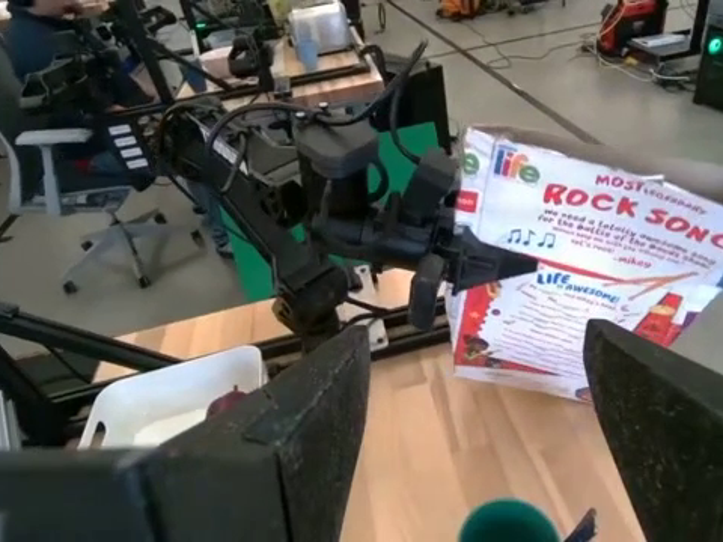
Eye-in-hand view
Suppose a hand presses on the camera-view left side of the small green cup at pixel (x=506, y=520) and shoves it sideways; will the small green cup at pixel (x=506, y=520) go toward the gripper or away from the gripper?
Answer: away from the gripper
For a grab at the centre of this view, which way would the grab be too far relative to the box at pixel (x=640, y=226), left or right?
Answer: left
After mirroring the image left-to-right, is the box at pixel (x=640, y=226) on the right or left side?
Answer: left
